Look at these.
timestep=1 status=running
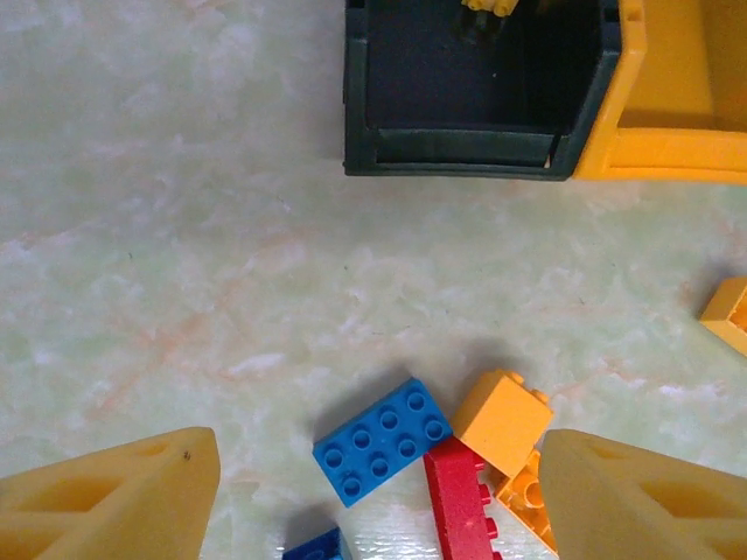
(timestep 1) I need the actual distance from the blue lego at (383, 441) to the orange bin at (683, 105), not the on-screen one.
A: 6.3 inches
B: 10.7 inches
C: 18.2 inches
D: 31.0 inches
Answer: B
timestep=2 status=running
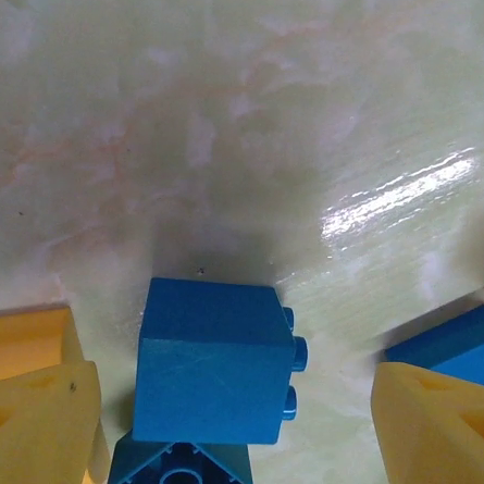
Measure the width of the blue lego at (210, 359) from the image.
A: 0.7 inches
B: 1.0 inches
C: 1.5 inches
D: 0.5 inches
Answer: C
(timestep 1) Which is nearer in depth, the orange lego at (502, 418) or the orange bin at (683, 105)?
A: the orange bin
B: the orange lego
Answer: B
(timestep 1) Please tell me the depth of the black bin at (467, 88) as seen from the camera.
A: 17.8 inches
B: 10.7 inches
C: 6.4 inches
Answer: B
